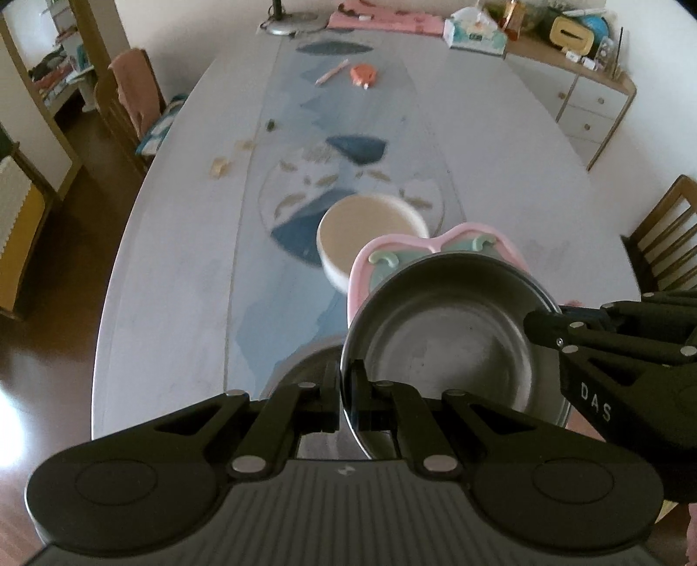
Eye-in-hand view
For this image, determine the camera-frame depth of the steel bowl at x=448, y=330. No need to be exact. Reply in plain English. Roughly 18 centimetres from the viewpoint.
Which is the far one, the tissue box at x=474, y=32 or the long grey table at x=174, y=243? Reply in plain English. The tissue box is further away.
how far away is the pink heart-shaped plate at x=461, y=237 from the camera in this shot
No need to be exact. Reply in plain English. I'd estimate 17 centimetres.
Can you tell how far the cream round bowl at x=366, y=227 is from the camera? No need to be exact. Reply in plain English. Maybe 36 centimetres.
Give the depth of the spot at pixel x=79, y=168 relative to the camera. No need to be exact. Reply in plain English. About 158 centimetres from the camera.
